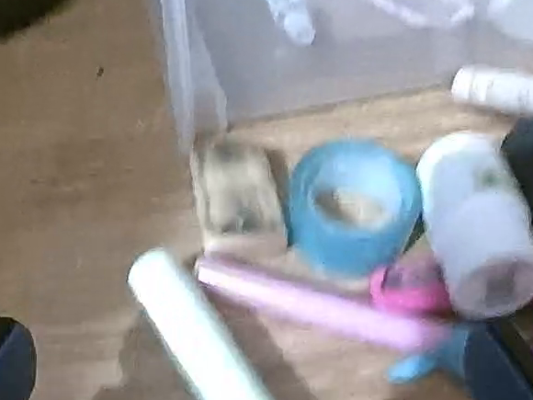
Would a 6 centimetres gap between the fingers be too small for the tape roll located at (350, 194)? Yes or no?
no
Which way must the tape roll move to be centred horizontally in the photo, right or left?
left
